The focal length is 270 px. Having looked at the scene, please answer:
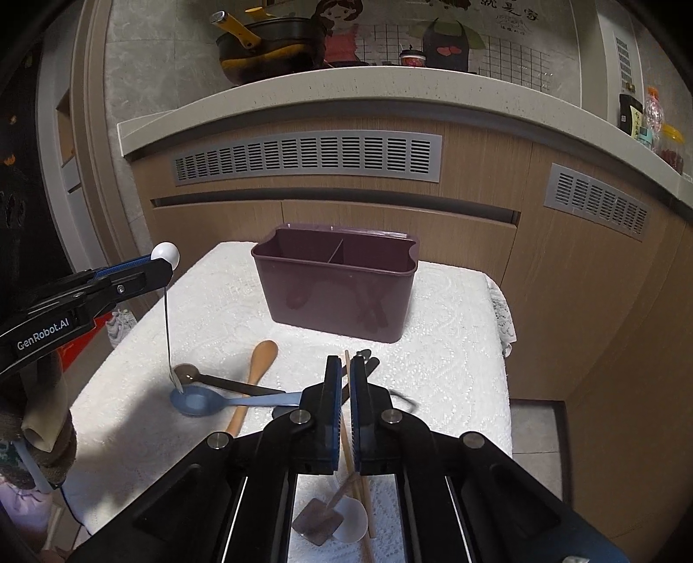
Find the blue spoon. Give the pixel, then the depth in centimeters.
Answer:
(199,400), 24.4 centimeters

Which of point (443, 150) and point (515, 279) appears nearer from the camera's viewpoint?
point (443, 150)

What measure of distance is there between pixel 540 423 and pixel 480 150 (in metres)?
0.864

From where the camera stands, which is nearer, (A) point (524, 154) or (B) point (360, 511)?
(B) point (360, 511)

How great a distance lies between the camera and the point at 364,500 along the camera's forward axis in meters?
0.176

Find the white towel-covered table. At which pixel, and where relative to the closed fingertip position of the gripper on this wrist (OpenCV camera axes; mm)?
(455, 372), offset (127, 54, 152)

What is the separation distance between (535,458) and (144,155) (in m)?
1.442

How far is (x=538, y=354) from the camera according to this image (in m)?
0.523

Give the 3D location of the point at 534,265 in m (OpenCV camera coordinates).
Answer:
(0.358, -0.053, 0.409)

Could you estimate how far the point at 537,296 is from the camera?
44.2 centimetres

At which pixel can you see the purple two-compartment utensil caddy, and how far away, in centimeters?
(335, 282), 28.3 centimeters

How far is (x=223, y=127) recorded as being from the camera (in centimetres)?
41.4

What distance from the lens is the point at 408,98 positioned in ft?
0.996

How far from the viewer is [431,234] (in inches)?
17.53

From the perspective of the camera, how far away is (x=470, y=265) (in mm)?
454

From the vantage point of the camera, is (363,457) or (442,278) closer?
(363,457)

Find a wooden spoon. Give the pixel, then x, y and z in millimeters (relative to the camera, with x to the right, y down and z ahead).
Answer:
(256, 376), at (-100, 94, 280)

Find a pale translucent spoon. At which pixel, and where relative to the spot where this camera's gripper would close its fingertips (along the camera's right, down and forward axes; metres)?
(353,520), offset (0.006, 0.151, 0.033)

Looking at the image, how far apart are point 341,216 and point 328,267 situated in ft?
0.765

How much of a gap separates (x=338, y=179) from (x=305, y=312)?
24.8 centimetres

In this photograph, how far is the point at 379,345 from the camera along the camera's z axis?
320mm

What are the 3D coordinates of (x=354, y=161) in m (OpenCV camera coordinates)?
(0.017, -0.221, 0.405)

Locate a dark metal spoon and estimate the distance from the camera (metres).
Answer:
(190, 373), 0.280 metres
